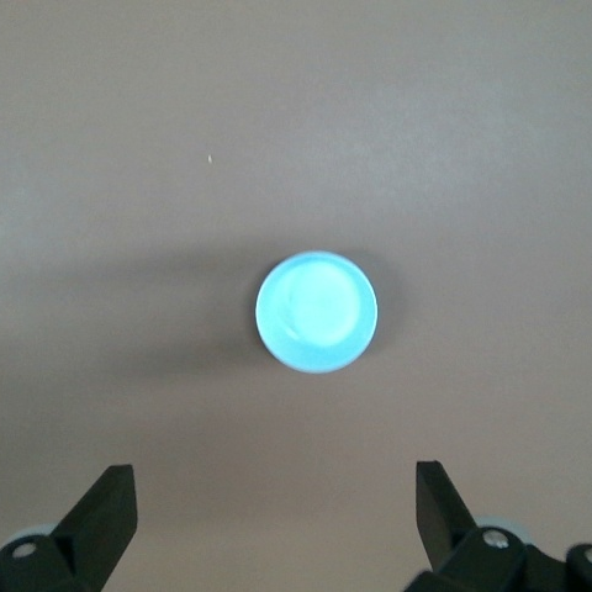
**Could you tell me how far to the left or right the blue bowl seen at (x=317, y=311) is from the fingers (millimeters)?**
right 24 mm

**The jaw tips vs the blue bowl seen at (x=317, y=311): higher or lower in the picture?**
lower

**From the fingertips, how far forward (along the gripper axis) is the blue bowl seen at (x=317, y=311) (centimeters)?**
approx. 34.4 cm

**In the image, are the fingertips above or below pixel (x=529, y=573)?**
above

